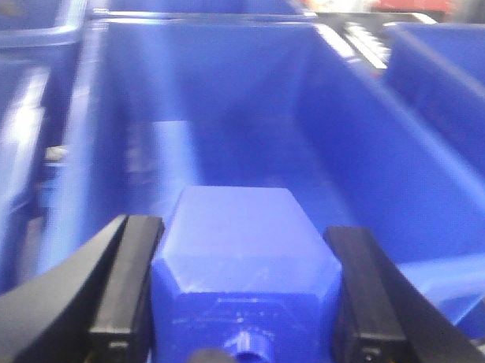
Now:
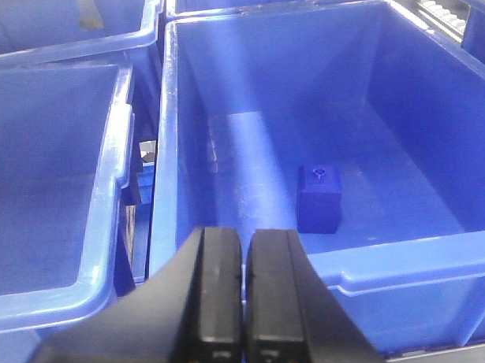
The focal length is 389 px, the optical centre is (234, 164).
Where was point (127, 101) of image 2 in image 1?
[40, 102]
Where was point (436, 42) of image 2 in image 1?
[355, 74]
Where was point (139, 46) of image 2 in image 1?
[62, 43]
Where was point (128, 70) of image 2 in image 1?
[47, 68]
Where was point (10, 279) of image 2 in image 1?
out of view
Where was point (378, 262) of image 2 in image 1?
hidden
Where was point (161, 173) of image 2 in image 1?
[67, 189]
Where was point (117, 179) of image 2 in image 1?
[15, 193]
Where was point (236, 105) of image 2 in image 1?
[164, 113]
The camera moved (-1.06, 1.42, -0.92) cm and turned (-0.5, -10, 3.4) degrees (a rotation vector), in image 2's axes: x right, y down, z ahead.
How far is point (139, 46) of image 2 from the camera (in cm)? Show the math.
Match in image 1: (62, 43)
Lens distortion: small
Without the rotation = (62, 43) rotated by (0.5, 10, -3.4) degrees = (131, 54)
Disparity in x = 131 − 139 = -8 px, too small to triangulate
Estimated depth ≈ 49.4 cm
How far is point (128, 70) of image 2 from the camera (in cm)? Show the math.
Match in image 1: (47, 68)
Lens distortion: small
Without the rotation = (47, 68) rotated by (0.5, 10, -3.4) degrees = (120, 79)
Disparity in y = 79 − 70 = 9 px, too small to triangulate
Estimated depth ≈ 48.1 cm
